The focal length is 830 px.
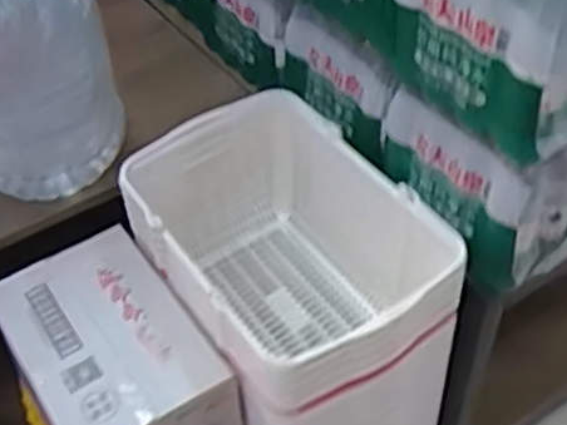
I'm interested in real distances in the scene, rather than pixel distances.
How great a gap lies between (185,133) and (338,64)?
0.237 metres

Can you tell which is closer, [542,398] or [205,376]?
[205,376]

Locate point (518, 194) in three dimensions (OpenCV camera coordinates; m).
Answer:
(0.265, -0.020, 0.962)

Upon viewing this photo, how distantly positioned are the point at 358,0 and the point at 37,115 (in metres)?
0.450

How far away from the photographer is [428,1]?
924 millimetres

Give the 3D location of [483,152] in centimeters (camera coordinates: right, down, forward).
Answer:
(23.3, -7.0, 99.4)

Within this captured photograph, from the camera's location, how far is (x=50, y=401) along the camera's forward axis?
1.031 metres

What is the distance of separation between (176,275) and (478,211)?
0.412m

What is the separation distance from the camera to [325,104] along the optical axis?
1.205 m

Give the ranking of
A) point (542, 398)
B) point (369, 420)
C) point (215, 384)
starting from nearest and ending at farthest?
point (215, 384), point (369, 420), point (542, 398)

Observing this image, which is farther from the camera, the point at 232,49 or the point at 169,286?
the point at 232,49

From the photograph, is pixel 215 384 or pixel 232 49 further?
pixel 232 49

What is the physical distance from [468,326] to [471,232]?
5.27 inches

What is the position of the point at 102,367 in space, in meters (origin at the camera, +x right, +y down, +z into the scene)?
(-0.232, 0.199, 1.054)

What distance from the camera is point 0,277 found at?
1.156m

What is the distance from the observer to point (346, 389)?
3.349 feet

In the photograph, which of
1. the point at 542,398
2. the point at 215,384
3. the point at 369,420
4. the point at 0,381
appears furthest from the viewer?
the point at 542,398

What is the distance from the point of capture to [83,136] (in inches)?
45.00

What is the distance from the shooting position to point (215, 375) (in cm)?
103.1

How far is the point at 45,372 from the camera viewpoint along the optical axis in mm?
1055

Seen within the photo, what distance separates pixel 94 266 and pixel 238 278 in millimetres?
241

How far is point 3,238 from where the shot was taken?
1.191 metres

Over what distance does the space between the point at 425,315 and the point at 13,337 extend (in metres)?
0.543
